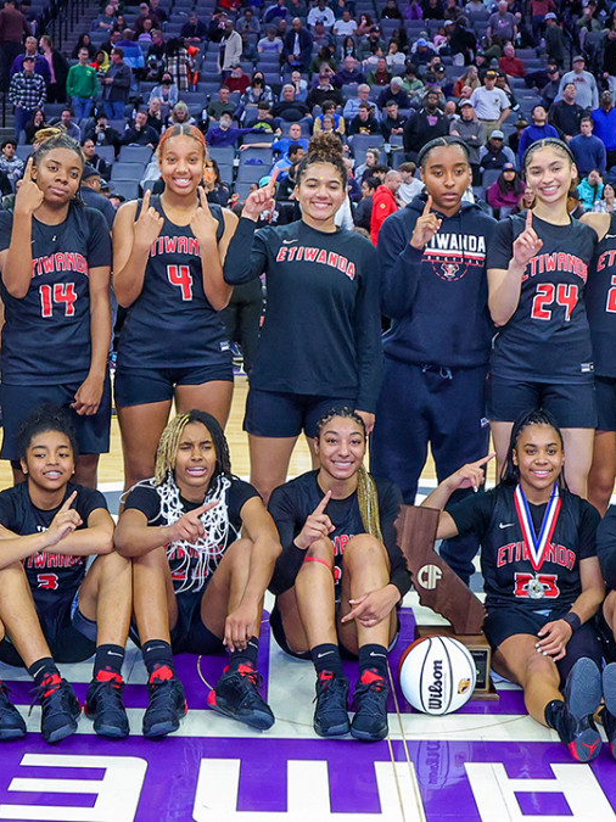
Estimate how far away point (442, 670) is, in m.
3.689
